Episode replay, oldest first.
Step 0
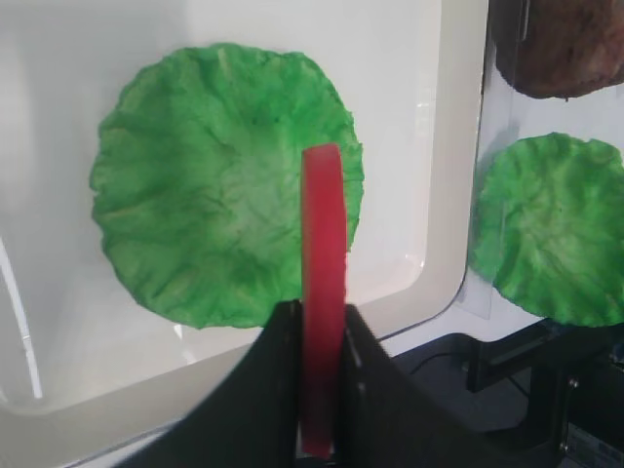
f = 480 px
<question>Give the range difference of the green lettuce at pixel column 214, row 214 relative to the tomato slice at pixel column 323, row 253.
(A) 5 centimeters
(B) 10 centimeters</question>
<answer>B</answer>
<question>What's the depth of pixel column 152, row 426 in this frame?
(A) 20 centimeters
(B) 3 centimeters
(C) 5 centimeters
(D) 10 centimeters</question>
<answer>A</answer>
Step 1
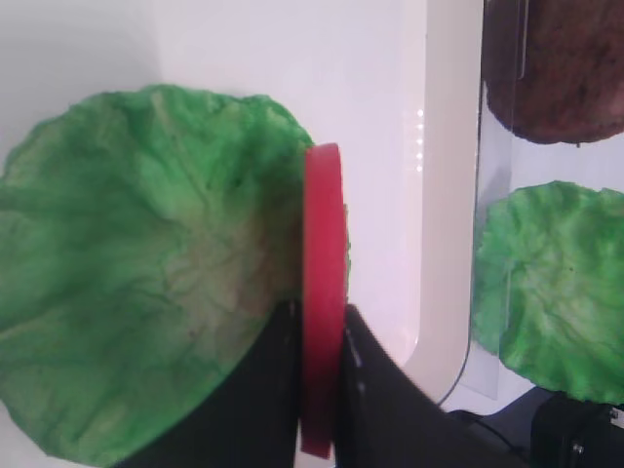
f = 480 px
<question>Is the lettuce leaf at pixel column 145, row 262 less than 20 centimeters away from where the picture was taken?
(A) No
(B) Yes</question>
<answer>B</answer>
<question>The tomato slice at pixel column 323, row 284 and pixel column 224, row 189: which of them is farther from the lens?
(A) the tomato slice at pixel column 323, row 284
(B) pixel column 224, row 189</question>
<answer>B</answer>
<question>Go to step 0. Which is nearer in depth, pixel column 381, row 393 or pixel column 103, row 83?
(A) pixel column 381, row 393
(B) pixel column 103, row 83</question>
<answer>A</answer>
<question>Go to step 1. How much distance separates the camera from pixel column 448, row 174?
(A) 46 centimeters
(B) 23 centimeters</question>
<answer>B</answer>
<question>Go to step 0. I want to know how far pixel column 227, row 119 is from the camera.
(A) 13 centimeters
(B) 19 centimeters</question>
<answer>B</answer>
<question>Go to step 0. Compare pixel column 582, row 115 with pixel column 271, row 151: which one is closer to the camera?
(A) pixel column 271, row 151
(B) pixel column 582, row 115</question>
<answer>A</answer>
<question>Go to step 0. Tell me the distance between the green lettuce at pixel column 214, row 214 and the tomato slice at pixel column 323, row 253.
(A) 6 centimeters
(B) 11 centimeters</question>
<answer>B</answer>
